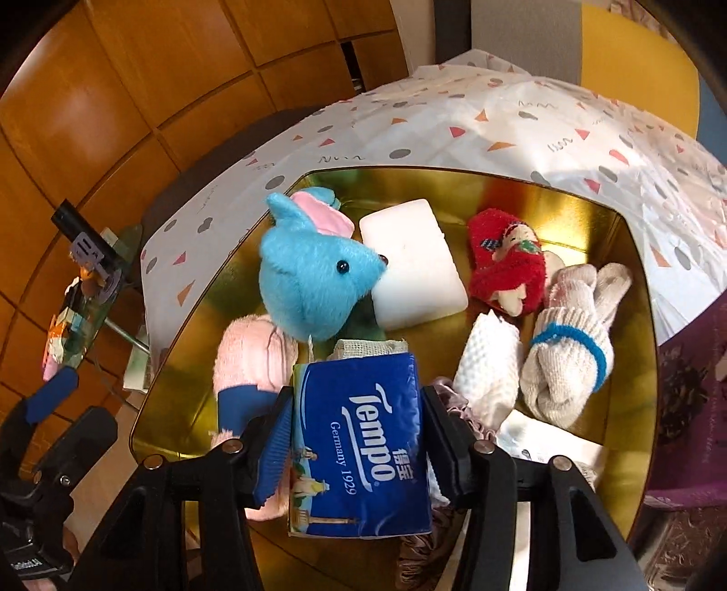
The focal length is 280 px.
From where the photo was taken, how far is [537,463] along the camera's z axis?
66mm

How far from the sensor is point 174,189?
0.553 m

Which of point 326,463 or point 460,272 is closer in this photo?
point 326,463

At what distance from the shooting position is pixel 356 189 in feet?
0.785

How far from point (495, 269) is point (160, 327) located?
13.18 inches

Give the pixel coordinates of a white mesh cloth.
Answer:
(493, 364)

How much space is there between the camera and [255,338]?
0.542 feet

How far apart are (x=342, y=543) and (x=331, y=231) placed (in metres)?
0.197

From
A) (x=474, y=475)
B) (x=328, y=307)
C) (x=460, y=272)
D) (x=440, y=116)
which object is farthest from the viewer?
(x=440, y=116)

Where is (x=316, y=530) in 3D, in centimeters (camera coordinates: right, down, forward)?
(-1.5, 7.9, 8.1)

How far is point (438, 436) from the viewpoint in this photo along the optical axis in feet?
0.273

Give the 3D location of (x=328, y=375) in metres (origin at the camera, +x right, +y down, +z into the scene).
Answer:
(-0.011, 0.023, 0.108)

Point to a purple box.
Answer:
(695,364)

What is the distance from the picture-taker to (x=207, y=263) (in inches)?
11.65

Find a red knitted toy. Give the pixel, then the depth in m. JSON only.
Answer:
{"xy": [509, 262], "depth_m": 0.135}

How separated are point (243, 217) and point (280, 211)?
0.659 ft

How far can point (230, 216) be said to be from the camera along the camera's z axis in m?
0.344

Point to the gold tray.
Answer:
(632, 256)

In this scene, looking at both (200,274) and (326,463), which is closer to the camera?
(326,463)

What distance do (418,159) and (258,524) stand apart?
0.376 m

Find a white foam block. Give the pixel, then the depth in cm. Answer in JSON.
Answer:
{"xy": [416, 268], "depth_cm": 17.3}

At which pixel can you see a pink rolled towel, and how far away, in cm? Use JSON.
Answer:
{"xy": [248, 359], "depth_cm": 15.8}

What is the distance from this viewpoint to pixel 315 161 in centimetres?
35.3
